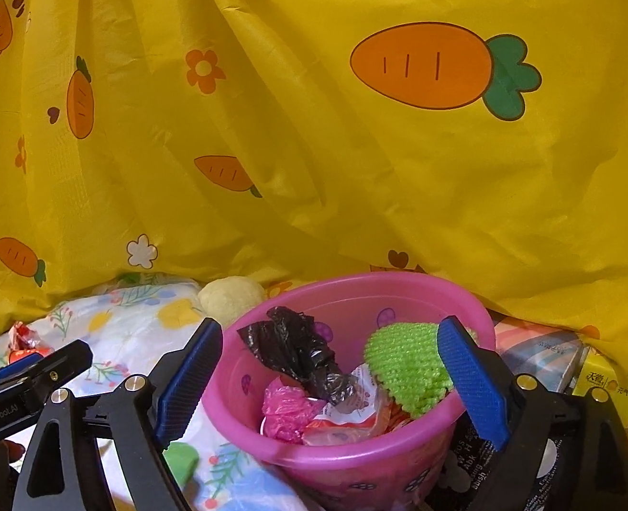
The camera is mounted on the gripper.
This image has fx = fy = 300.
Work out how far the spot at (387, 163) is from the camera's viewpoint. Report lengths in centimeters. Reply in plain English. Answer: From where the picture was taken, the spot at (387, 163) is about 31.7 centimeters away.
Work out how far the pink basin seen at (359, 463) is from the camera's viewpoint. Report lengths in centimeters. Reply in plain English. Answer: From where the picture was taken, the pink basin seen at (359, 463) is about 12.0 centimeters away.
Work out how far the spot at (116, 296) is from the camera's viewpoint. Report lengths in centimeters. Reply in plain English. Answer: From where the picture was taken, the spot at (116, 296) is about 49.2 centimeters away.
Work out how far the spot at (430, 144) is from the camera's viewpoint. Report lengths in centimeters. Reply in plain English. Answer: From where the picture was taken, the spot at (430, 144) is about 24.0 centimeters away.
Work out how far the spot at (536, 185) is from the camera's viewpoint. Report lengths in centimeters. Reply in plain English. Answer: From where the picture was taken, the spot at (536, 185) is about 17.8 centimeters away.
Work out how far the spot at (496, 73) is from the camera's viewpoint. Report lengths in centimeters. Reply in plain English. Answer: From where the picture was taken, the spot at (496, 73) is about 15.4 centimeters away.
